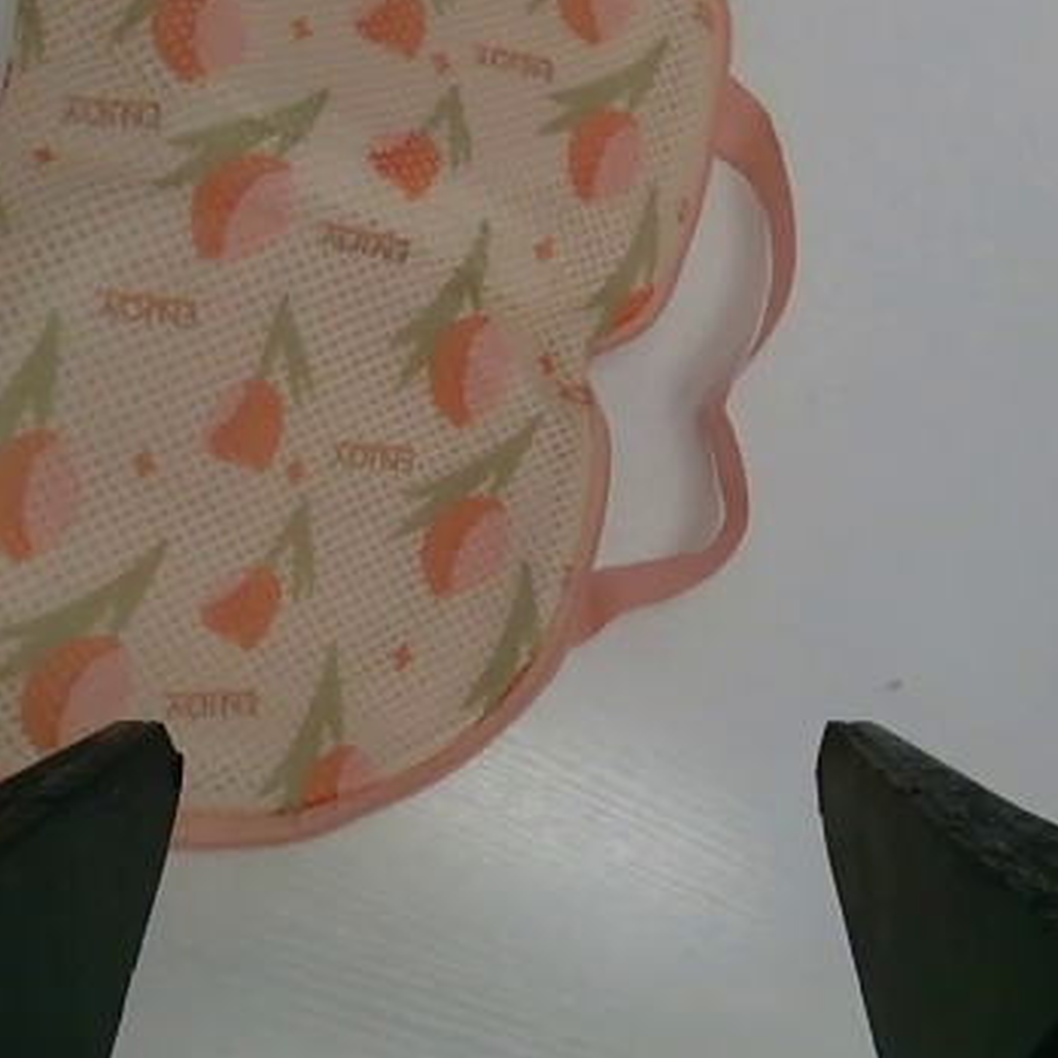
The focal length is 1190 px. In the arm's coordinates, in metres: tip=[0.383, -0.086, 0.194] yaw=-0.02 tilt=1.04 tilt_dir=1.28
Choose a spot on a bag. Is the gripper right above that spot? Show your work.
Bag: pixel (232, 433)
Going straight down, the gripper lands at: (246, 738)
Error right in the picture ≈ -0.006 m
Error up in the picture ≈ 0.075 m
Picture right, in the arm's axes = (cos(yaw), sin(yaw)) = (cos(-0.02), sin(-0.02)) = (1.000, -0.020)
Picture up, in the arm's axes = (-sin(yaw), cos(yaw)) = (0.020, 1.000)
Move = error right × picture right + error up × picture up = -0.006 × (1.000, -0.020) + 0.075 × (0.020, 1.000) = (-0.005, 0.075) m
Target = tip + move = (0.383, -0.086) + (-0.005, 0.075) = (0.378, -0.011) m
Length of the move = √((-0.005)² + 0.075²) = 0.075 m
Lined up (within 0.02 m)? 0.075 ≥ 0.02, so no
